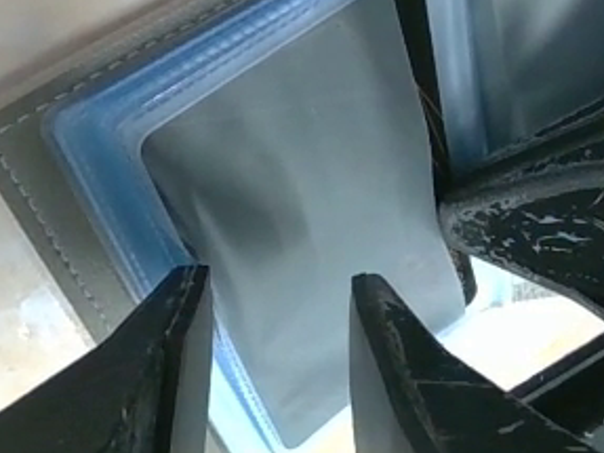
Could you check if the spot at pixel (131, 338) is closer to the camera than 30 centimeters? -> Yes
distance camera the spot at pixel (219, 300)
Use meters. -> Around 0.161 meters
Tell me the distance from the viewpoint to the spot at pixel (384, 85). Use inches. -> Around 6.1 inches
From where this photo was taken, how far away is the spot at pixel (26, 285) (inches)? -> Around 6.0 inches
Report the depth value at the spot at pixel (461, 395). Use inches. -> Around 3.7 inches
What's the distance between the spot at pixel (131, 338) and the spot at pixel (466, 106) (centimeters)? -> Around 7.9 centimeters
